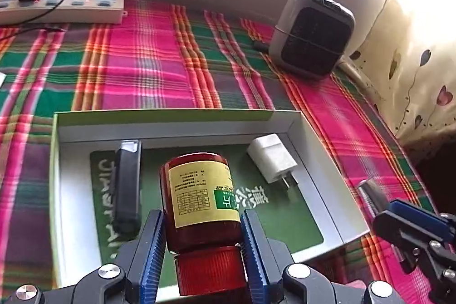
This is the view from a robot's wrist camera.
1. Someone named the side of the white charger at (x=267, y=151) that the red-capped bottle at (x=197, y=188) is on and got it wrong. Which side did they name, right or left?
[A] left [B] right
[B]
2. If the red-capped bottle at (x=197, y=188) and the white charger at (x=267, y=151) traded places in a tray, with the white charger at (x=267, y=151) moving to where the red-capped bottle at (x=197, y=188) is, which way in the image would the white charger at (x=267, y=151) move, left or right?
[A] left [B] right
[A]
